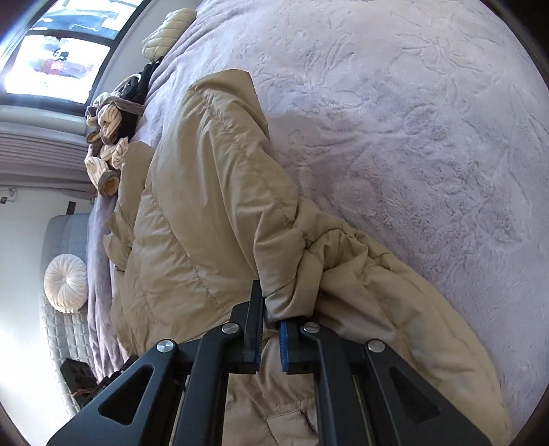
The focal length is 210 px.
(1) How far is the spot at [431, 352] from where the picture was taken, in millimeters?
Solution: Somewhere near 62 mm.
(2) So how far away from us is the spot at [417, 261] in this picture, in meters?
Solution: Its depth is about 0.081 m.
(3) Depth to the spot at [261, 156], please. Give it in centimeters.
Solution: I'd estimate 10.9 cm.
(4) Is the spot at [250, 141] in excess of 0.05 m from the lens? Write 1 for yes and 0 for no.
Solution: 1
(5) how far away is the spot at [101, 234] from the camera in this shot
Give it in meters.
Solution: Roughly 0.614 m.
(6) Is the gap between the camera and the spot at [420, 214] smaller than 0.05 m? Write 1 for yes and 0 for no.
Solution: 0
